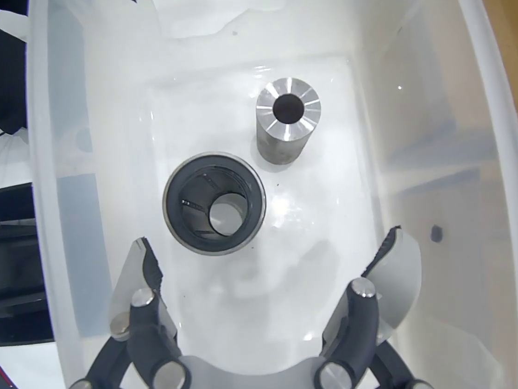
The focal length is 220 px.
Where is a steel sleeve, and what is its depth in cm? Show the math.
Pixel: (281, 144)
Edge pixels: (255, 121), (319, 121)
Size in the image = 319 − 255 = 64 px
True size ≈ 3.7 cm
Distance from the camera = focal length × true size / size in the image = 220 × 3.7 / 64 = 12.7 cm
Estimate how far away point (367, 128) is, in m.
0.173
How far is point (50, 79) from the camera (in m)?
0.085
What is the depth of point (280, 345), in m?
0.178
